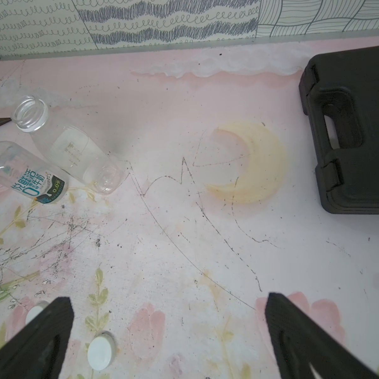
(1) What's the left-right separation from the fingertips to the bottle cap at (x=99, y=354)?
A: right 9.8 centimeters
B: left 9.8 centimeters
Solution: B: left 9.8 centimeters
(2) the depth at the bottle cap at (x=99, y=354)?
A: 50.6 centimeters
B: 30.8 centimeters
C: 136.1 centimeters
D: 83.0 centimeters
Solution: B: 30.8 centimeters
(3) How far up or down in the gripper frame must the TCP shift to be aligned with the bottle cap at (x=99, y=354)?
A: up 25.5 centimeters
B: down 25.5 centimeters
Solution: B: down 25.5 centimeters
